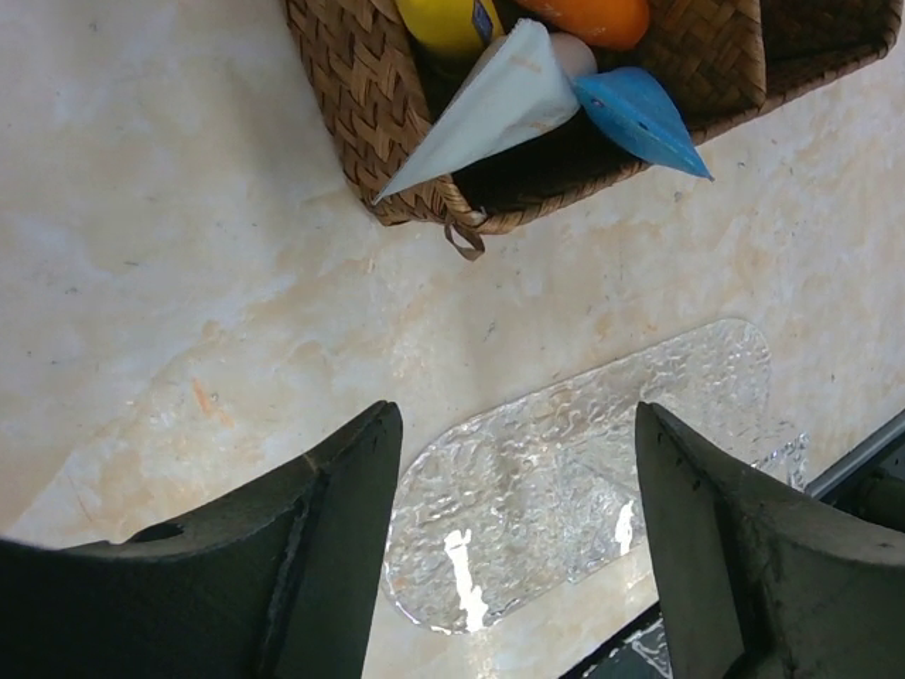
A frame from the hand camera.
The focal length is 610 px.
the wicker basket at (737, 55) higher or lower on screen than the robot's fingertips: higher
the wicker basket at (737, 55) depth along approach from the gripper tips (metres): 0.17
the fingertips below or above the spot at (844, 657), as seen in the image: above
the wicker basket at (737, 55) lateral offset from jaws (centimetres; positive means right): 9
